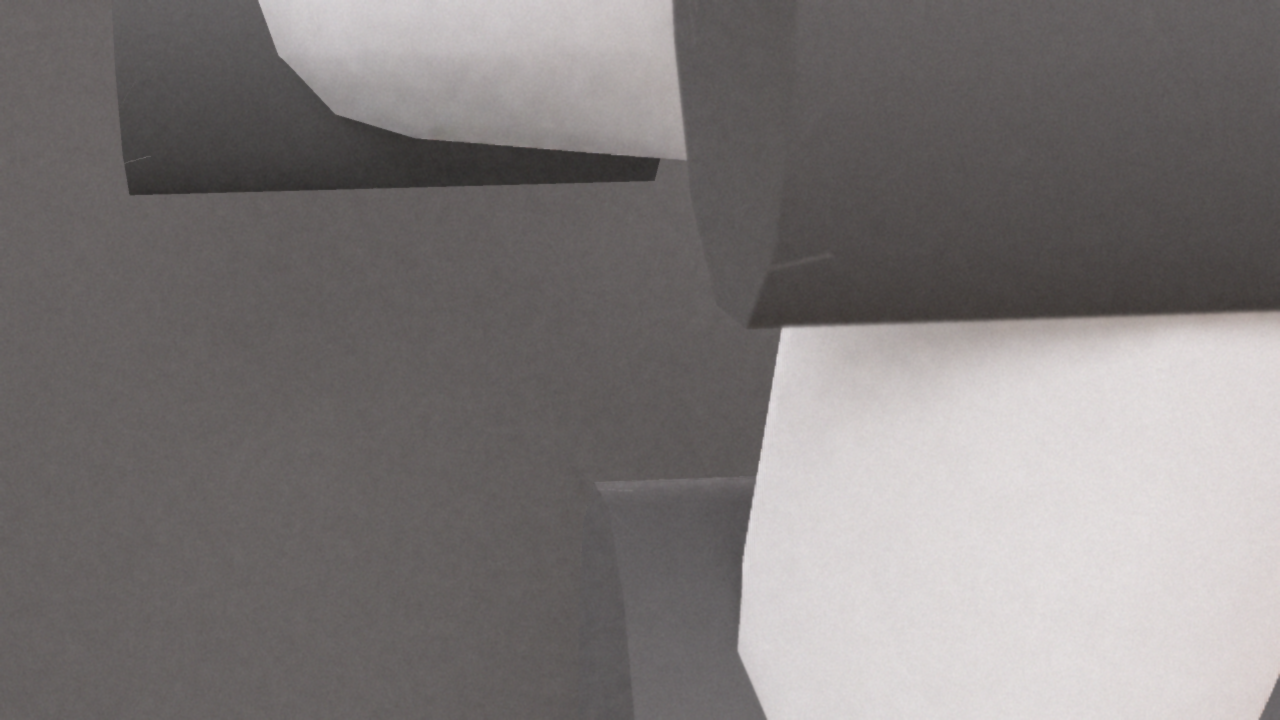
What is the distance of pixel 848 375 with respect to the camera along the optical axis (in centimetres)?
30.4

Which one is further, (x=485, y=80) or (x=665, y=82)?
(x=485, y=80)

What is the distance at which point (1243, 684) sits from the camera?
33.5 centimetres

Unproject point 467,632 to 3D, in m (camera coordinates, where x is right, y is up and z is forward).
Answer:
(-0.039, -0.061, 0.709)

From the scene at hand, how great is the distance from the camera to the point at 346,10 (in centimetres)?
44.8

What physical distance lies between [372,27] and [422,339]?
1.235 ft

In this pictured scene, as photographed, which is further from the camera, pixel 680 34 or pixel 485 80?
pixel 485 80

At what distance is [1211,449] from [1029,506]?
1.9cm

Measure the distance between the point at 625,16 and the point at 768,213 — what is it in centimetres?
9.6

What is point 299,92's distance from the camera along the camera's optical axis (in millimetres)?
506

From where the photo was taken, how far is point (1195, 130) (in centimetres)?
23.7

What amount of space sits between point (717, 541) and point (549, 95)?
0.06 metres

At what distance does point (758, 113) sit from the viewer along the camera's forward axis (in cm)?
24.8

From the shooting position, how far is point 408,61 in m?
0.43

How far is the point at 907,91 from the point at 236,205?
2.129 ft

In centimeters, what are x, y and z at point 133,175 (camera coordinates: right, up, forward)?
(-8.3, 3.0, 52.0)

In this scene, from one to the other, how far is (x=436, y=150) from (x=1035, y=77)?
0.29 metres

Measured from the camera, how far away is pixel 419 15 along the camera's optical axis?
413 mm

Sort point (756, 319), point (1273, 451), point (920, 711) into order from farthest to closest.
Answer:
1. point (920, 711)
2. point (1273, 451)
3. point (756, 319)

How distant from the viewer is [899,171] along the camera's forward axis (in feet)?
0.78

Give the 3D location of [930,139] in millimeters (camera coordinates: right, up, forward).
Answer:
(22, 16, 235)

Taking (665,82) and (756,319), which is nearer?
(756,319)

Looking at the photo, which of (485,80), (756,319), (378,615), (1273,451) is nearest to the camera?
(756,319)
